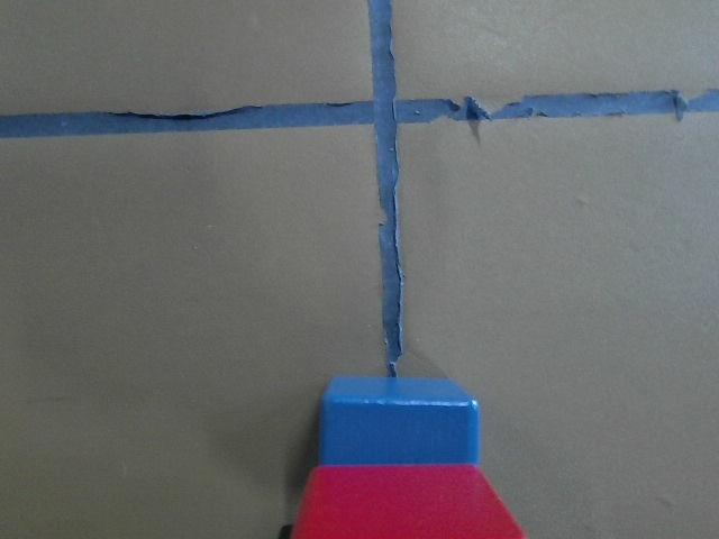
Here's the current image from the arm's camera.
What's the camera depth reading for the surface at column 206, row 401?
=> The surface at column 206, row 401 has a depth from the camera of 215 mm.
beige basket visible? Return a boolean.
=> False
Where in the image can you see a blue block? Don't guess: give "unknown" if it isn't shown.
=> column 399, row 421
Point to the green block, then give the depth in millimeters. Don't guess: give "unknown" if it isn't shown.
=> unknown
